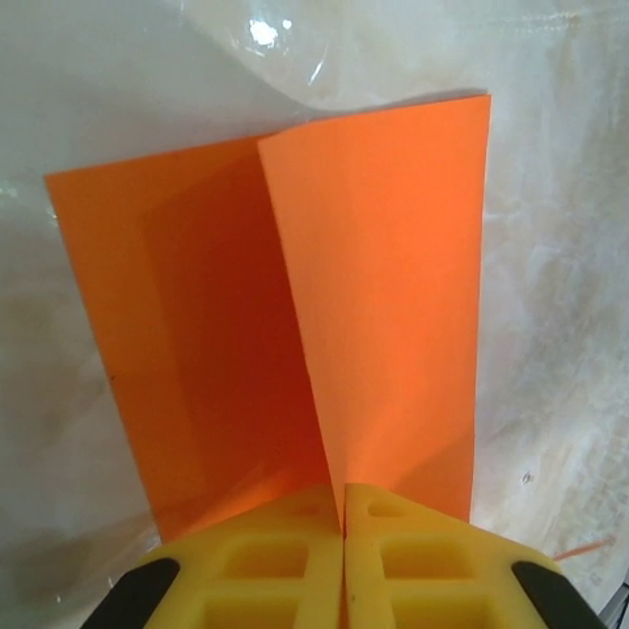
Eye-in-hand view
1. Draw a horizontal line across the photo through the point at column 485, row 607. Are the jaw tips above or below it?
above
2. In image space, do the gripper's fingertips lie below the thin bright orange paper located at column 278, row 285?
yes
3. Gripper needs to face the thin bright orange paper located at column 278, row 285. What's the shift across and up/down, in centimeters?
1.2 left; 3.9 up
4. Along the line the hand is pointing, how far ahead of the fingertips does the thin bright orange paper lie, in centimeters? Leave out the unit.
1.2
